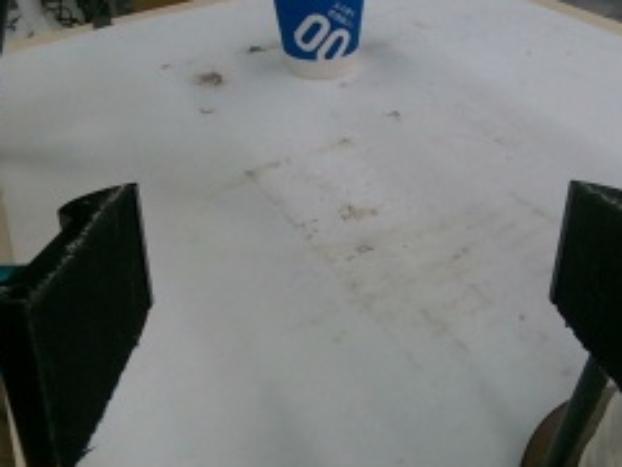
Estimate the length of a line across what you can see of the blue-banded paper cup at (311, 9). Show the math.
Physical size ~ 6.4 cm
Edges: (277, 9), (362, 9)
Size in pixels = 362 - 277 = 85 px
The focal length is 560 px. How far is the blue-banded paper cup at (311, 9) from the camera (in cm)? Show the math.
Depth = focal length * physical size / size in pixels = 560 * 6.4 / 85 = 42.2 cm
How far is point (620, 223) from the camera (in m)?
0.086
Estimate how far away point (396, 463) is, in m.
0.203
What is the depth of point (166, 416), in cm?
22.3
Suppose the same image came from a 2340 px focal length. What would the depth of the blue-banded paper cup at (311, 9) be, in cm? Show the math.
Depth = focal length * physical size / size in pixels = 2340 * 6.4 / 85 = 176.2 cm
